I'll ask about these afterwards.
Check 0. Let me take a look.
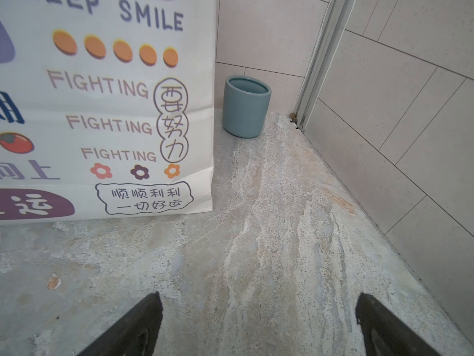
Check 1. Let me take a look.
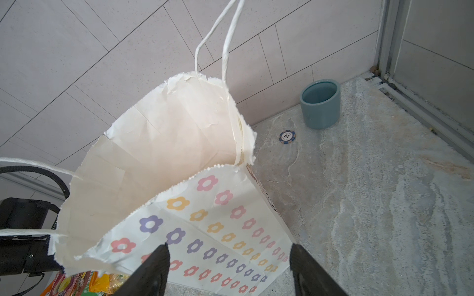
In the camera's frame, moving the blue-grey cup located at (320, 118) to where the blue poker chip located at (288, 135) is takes 46 mm to the left, 25 mm down and 60 mm forward.
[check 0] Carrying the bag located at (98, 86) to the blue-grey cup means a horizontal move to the right in the frame.
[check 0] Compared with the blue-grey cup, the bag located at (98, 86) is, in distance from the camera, closer.
